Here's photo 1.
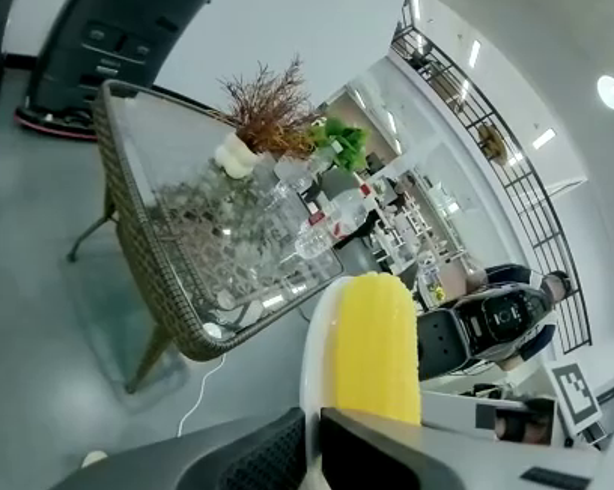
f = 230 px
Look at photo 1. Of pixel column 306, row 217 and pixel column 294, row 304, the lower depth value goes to pixel column 294, row 304.
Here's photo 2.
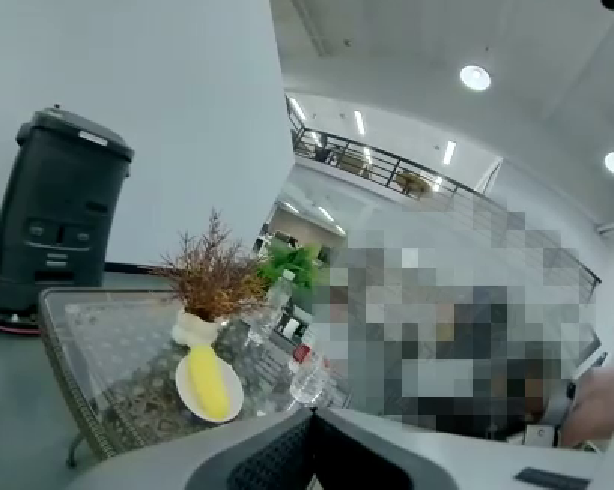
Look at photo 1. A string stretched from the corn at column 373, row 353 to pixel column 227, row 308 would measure 26.9 cm.
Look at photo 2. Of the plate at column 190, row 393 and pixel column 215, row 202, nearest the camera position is the plate at column 190, row 393.
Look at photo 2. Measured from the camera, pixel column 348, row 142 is 523.7 cm away.
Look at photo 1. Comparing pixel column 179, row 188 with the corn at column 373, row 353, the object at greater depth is pixel column 179, row 188.
